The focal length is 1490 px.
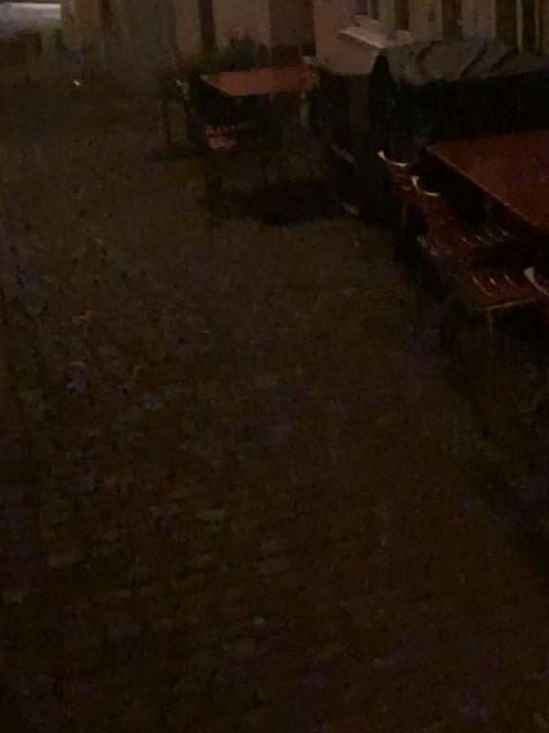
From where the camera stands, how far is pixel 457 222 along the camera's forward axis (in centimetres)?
456

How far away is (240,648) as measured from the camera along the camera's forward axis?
11.3 ft

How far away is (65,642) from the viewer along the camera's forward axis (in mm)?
3581

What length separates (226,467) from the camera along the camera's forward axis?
4.57 meters
